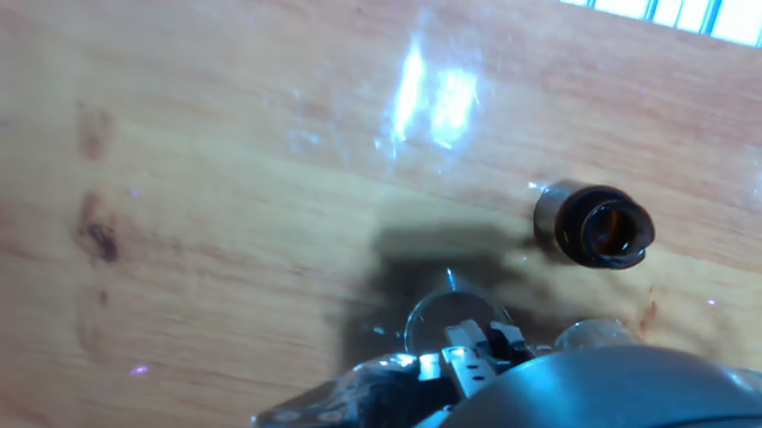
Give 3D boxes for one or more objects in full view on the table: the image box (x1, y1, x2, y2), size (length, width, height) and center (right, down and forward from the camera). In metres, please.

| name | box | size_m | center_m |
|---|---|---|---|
| brown glass bottle | [535, 181, 655, 269] | [0.052, 0.051, 0.101] | [0.139, 0.006, 0.375] |

